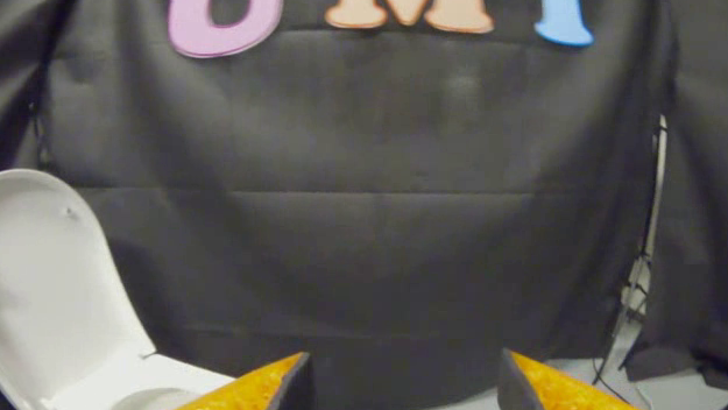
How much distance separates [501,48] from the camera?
68.6cm

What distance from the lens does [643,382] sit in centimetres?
78.7

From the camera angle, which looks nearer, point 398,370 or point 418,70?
point 418,70

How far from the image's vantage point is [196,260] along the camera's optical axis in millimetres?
773

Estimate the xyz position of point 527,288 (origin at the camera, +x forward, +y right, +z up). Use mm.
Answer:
(797, 369, -220)

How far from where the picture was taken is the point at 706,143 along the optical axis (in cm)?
63.9

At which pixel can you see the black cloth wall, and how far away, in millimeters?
(386,245), 758 millimeters

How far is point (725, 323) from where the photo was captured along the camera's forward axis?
2.045ft

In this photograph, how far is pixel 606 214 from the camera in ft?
2.52

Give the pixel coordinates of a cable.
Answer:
(638, 280)

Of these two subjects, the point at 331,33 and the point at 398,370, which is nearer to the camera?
the point at 331,33

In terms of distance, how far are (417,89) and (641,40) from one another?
591 millimetres

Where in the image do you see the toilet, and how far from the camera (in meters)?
(153, 396), 0.475 meters

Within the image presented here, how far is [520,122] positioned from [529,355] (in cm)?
67.3

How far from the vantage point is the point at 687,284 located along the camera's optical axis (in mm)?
742

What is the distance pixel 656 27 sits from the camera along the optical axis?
0.66m

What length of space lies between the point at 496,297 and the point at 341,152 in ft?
1.63

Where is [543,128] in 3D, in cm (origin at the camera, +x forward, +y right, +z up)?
(71.6, 36.7, 18.6)

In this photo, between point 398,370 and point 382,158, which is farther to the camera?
point 398,370

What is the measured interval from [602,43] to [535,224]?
517mm
